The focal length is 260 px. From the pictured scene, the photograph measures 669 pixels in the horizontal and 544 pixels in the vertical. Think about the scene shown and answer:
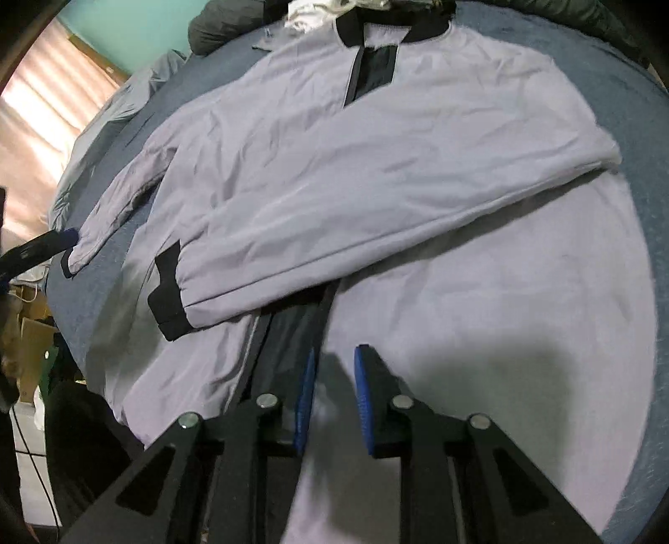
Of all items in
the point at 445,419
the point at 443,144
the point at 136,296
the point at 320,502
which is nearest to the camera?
the point at 445,419

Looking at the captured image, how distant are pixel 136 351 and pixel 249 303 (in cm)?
15.0

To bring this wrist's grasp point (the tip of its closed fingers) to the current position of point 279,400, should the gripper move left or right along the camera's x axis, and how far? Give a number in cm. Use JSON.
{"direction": "left", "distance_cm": 1.9}

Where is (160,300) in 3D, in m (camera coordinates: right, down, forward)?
(-0.135, 0.012, 0.168)

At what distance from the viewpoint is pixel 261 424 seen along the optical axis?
0.068 m

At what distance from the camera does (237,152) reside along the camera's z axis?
237mm

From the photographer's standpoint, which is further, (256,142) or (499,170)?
(256,142)

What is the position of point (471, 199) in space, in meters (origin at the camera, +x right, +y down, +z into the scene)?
(0.081, -0.051, 0.129)

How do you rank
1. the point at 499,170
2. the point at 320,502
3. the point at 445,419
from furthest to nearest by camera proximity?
1. the point at 499,170
2. the point at 320,502
3. the point at 445,419

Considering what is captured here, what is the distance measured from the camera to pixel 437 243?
137 mm

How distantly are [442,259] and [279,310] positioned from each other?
0.327 ft

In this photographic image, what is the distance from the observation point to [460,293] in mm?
126

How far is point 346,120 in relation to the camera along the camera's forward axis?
0.187 metres

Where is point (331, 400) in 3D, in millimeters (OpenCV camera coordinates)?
(-1, 61, 127)

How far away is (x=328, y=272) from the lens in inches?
5.41

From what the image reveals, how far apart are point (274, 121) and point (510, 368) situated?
0.294m

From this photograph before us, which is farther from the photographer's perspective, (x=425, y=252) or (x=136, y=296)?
(x=136, y=296)

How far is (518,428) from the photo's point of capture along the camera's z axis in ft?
0.300

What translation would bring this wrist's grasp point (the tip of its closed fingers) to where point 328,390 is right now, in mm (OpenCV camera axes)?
(-3, 19, 0)

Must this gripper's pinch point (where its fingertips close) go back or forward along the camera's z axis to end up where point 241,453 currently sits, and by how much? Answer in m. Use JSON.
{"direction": "back", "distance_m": 0.075}

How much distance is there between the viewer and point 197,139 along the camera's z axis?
26.1 cm

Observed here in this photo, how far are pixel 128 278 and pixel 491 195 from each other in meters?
0.319

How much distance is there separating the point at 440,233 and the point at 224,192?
201mm

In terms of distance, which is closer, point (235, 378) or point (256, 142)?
point (235, 378)

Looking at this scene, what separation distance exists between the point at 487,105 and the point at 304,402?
0.838ft

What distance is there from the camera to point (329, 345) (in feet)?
0.456

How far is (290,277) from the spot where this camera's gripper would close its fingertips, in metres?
0.050
